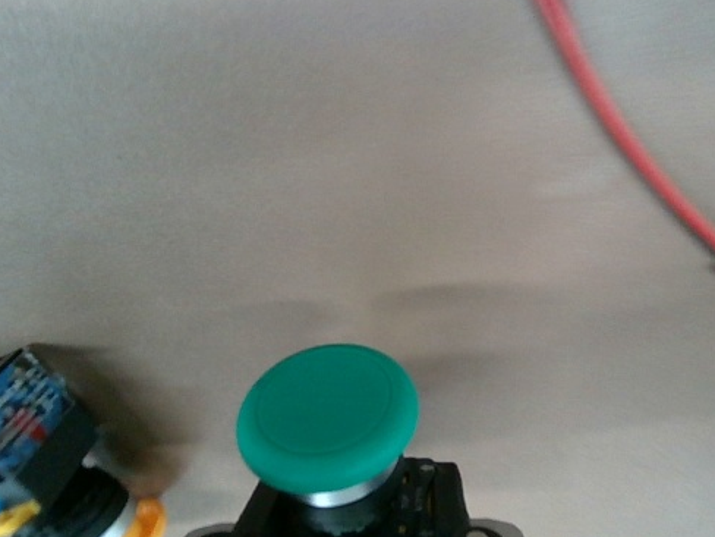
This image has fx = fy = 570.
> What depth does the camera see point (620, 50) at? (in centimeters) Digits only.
12.8
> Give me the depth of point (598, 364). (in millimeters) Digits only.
168
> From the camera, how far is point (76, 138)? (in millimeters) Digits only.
150
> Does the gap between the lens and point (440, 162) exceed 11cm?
Yep.
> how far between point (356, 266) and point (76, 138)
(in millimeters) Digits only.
79
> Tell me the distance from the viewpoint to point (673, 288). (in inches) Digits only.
6.1
